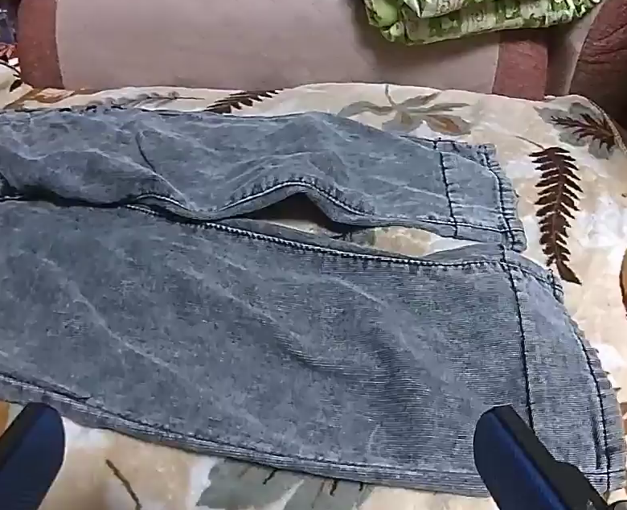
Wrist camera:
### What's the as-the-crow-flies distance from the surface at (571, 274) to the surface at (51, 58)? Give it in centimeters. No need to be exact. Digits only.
70

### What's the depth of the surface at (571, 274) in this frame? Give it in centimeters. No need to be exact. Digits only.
37

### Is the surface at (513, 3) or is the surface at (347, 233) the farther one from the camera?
surface at (513, 3)

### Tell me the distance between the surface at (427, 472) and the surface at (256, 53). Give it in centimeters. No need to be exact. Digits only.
55

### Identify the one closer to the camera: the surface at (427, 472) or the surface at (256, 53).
surface at (427, 472)

